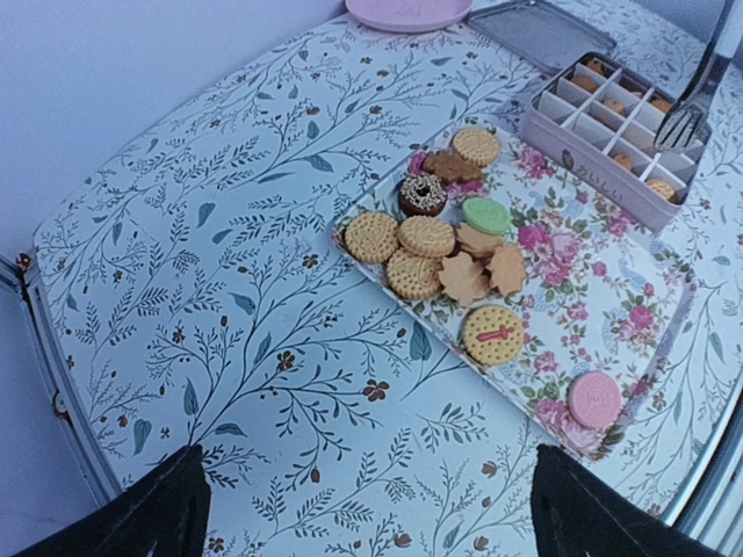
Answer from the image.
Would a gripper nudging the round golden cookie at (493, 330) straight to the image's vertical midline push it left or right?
left

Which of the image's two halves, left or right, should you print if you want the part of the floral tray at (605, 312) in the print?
right

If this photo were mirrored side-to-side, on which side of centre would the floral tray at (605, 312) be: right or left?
left

